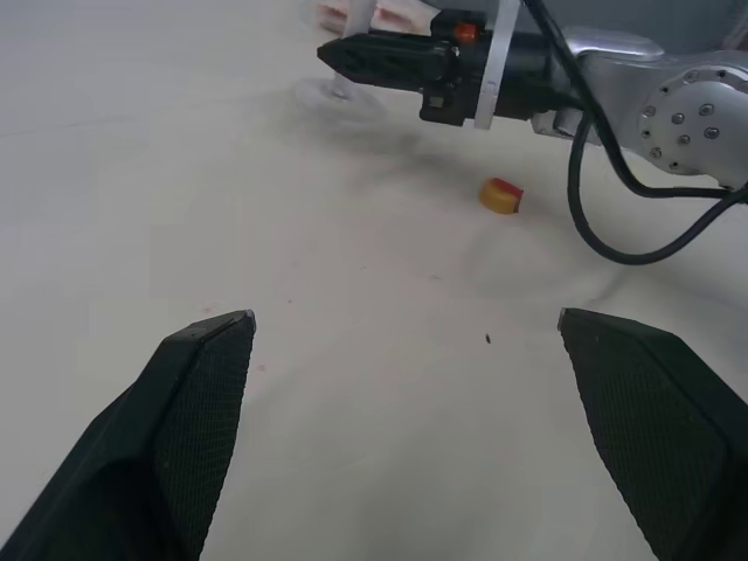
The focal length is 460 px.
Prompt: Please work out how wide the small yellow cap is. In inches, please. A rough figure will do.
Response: About 1 inch

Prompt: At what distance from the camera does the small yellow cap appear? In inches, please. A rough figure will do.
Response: About 13 inches

